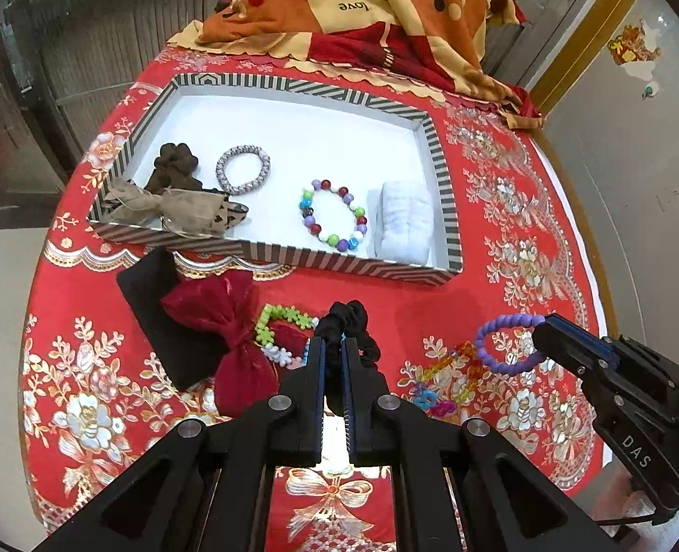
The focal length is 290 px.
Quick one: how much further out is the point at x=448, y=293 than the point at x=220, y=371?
Approximately 100 millimetres.

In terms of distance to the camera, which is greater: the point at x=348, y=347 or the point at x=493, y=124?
I think the point at x=493, y=124.

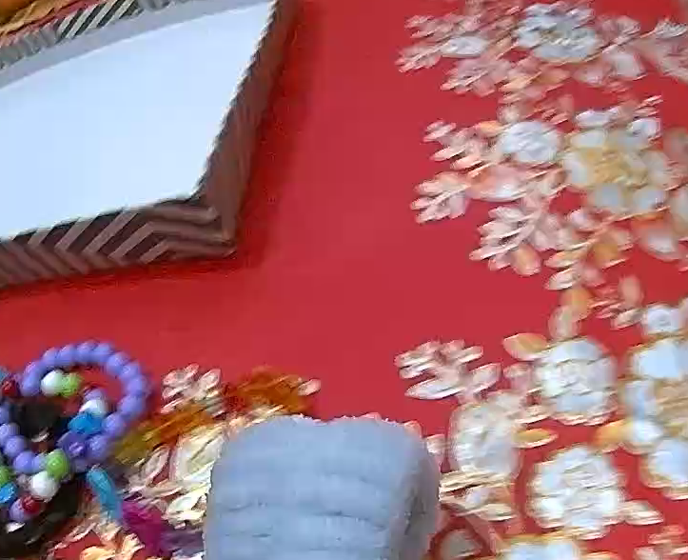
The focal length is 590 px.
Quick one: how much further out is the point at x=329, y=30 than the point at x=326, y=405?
Approximately 143 millimetres.

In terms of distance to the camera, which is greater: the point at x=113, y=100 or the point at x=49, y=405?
I think the point at x=113, y=100.

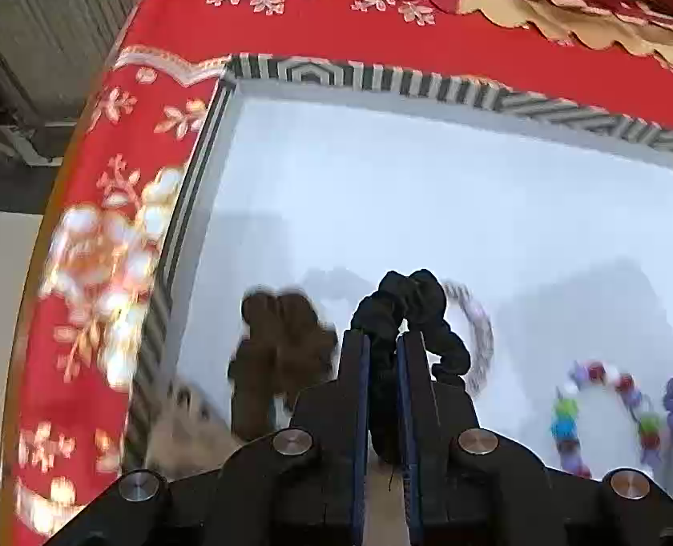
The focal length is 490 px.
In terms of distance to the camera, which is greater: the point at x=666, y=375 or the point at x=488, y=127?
I think the point at x=488, y=127.

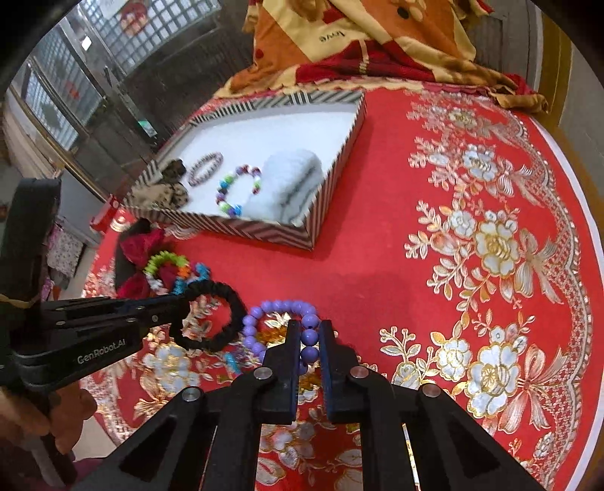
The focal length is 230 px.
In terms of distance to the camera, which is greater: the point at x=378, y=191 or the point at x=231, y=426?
I think the point at x=378, y=191.

